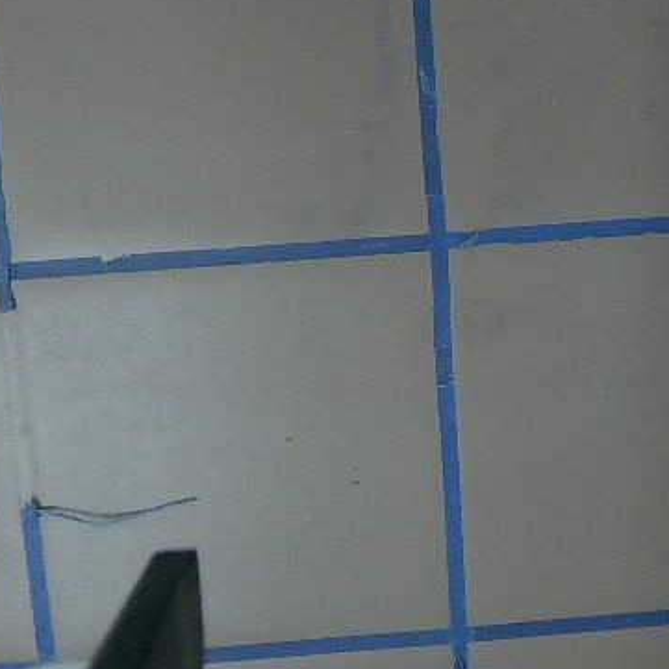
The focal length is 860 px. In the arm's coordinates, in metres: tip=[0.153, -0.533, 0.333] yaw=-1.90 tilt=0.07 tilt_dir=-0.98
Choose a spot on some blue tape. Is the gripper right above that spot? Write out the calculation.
Blue tape: pixel (32, 536)
Spot straight below the gripper: (392, 329)
Offset right in the picture ≈ -0.216 m
Offset up in the picture ≈ -0.118 m
Picture right, in the arm's axes = (cos(yaw), sin(yaw)) = (cos(-1.90), sin(-1.90)) = (-0.323, -0.946)
Picture up, in the arm's axes = (-sin(yaw), cos(yaw)) = (0.946, -0.323)
Move = offset right × picture right + offset up × picture up = -0.216 × (-0.323, -0.946) + (-0.118) × (0.946, -0.323) = (-0.042, 0.242) m
Goal = tip + move = (0.153, -0.533) + (-0.042, 0.242) = (0.111, -0.291) m
Distance to move = √((-0.042)² + 0.242²) = 0.246 m
Lined up (within 0.02 m)? 0.246 ≥ 0.02, so no
